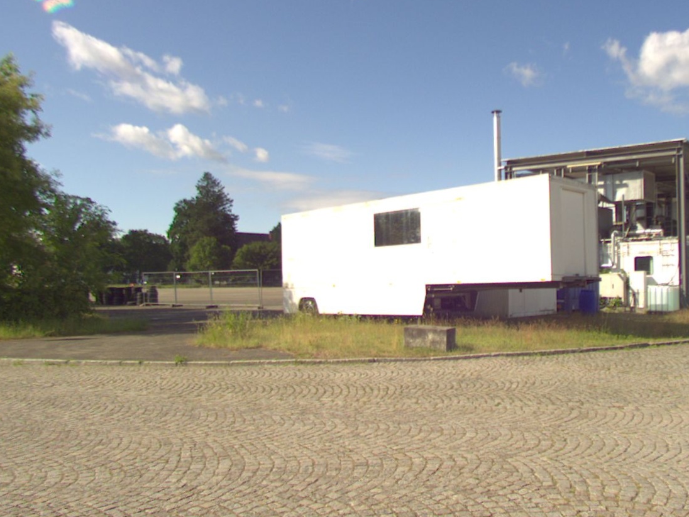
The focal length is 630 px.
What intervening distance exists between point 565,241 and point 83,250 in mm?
16127

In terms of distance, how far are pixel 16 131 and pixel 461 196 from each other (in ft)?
47.9

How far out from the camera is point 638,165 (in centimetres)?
2561

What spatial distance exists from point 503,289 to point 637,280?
502 inches

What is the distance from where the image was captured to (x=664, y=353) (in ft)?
40.9

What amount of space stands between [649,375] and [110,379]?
8895mm

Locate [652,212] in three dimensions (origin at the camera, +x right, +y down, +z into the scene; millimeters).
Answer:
(16733, -2438, 32768)

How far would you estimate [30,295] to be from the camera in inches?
776

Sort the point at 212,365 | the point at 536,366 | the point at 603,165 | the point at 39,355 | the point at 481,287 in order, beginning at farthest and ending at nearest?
the point at 603,165 > the point at 481,287 > the point at 39,355 > the point at 212,365 > the point at 536,366

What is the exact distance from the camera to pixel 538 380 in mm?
9567

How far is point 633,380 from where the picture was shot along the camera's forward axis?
9.56m

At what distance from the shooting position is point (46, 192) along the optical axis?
2112 centimetres

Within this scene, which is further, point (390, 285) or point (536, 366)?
point (390, 285)

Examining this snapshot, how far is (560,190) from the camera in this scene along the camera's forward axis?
14452 mm

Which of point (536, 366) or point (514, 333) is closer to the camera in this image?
point (536, 366)

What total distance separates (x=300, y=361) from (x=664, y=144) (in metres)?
20.2

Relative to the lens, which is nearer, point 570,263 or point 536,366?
point 536,366

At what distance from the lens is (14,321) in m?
19.1

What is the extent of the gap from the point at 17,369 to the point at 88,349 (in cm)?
255

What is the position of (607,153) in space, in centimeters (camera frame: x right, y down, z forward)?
(1179, -458, 2722)

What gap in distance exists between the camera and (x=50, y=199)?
20944 mm

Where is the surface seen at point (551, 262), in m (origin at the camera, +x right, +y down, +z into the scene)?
(4.77, 0.09, 14.07)

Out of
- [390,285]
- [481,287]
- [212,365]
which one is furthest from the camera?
[390,285]
